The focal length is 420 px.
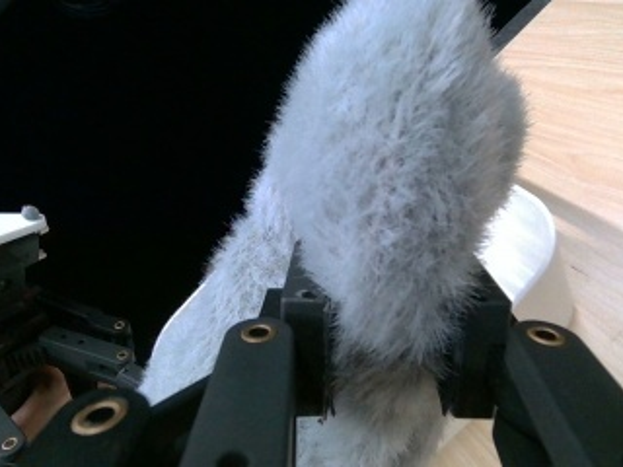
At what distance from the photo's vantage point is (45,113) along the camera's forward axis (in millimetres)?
714

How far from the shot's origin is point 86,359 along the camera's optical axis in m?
0.217

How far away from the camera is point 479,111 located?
69 millimetres

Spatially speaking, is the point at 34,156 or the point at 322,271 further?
the point at 34,156

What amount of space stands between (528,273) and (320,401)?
26.0 cm

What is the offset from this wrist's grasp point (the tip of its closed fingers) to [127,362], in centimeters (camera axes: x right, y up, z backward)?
(-10.6, -5.8, -10.3)

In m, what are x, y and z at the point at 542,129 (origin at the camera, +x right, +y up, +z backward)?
(0.200, 0.090, -0.355)

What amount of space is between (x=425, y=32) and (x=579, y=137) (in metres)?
0.329

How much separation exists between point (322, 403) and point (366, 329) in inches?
0.67

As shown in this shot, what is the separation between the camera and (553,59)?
1.280ft

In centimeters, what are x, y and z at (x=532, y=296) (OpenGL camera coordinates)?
(10.7, -3.1, -19.8)

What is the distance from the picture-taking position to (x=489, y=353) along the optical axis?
7.4 centimetres

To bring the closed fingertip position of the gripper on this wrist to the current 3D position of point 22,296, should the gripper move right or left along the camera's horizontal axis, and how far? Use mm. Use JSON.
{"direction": "left", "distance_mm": 164}

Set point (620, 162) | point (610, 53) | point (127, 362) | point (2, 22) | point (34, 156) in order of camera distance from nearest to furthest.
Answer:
point (127, 362)
point (620, 162)
point (610, 53)
point (2, 22)
point (34, 156)

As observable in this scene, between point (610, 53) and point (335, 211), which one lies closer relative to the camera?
point (335, 211)

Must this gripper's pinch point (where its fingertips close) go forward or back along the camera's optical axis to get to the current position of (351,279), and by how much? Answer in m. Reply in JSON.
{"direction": "back", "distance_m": 0.035}

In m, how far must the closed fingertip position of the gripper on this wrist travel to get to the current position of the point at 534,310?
0.142

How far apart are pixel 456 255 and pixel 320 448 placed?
53mm

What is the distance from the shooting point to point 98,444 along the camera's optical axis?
53mm

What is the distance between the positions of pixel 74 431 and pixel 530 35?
50.9 cm

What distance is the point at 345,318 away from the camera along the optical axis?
78 mm

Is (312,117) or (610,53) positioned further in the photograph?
(610,53)

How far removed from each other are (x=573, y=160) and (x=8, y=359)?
0.388 metres

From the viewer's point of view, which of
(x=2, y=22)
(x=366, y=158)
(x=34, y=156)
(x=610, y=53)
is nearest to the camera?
(x=366, y=158)

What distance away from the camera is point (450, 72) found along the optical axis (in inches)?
2.69

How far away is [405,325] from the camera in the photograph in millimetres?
76

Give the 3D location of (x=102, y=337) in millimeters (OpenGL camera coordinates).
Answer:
(-112, -56, -232)
